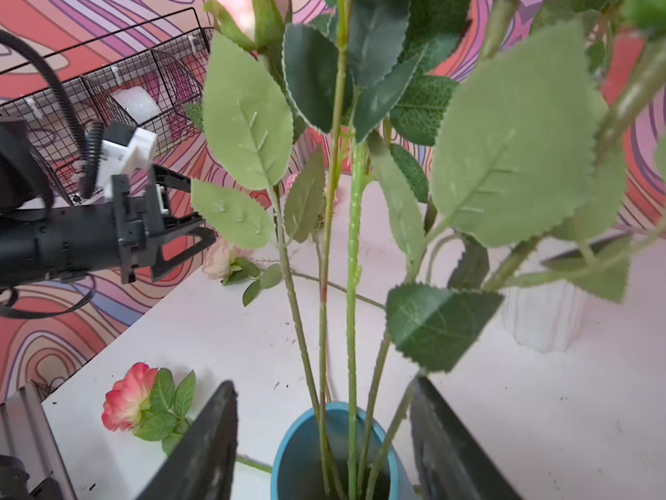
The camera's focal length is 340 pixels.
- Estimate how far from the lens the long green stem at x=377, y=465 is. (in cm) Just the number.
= 18.4
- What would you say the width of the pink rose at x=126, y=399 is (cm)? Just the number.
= 4.8
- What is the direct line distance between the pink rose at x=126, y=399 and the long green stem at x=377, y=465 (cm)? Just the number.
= 40.5
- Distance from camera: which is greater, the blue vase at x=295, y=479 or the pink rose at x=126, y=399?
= pink rose
